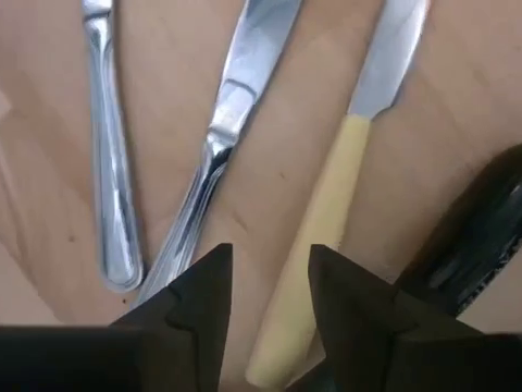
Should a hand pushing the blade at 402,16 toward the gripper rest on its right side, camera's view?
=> yes
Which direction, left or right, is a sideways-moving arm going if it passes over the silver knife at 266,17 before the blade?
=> right
